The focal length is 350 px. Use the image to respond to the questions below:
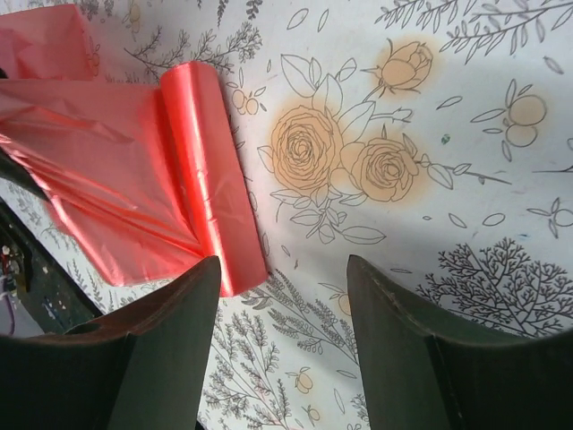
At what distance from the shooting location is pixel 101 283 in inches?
13.13

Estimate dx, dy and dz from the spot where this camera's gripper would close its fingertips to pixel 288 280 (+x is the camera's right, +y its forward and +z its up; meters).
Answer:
(0.002, 0.041, -0.014)

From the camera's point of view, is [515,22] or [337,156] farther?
[337,156]

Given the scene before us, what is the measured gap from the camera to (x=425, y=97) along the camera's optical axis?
0.429ft

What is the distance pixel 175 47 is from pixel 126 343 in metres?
0.193

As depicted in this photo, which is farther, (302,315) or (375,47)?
(302,315)

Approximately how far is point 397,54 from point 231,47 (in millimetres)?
90

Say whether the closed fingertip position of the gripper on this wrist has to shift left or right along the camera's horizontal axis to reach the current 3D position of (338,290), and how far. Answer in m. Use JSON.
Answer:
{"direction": "right", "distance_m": 0.027}

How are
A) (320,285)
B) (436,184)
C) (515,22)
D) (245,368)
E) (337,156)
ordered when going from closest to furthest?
(515,22) < (436,184) < (337,156) < (320,285) < (245,368)

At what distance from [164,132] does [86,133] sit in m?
0.037

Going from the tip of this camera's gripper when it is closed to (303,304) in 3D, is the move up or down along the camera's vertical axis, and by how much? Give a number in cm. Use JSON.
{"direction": "down", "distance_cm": 2.6}

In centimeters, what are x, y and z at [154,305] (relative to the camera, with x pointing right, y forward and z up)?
(-3.5, 9.2, -2.3)

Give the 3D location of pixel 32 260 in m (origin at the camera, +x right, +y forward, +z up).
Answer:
(-0.337, 0.461, -0.055)

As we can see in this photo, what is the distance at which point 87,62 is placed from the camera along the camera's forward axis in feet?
0.872

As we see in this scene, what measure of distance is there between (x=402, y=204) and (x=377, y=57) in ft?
0.195

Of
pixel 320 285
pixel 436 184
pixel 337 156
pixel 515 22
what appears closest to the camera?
pixel 515 22

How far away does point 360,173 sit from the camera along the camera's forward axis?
15.3 cm

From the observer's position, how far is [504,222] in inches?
4.87

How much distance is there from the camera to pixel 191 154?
0.565 ft

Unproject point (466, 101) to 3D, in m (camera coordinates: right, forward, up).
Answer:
(0.063, 0.123, 0.041)

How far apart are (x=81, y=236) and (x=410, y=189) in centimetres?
14.5

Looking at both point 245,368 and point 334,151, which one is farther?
point 245,368

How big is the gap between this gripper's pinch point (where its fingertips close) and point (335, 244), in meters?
0.032

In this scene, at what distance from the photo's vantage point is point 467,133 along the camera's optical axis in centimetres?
12.5

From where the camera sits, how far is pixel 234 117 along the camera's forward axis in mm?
190

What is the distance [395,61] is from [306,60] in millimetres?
41

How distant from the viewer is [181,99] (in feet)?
0.554
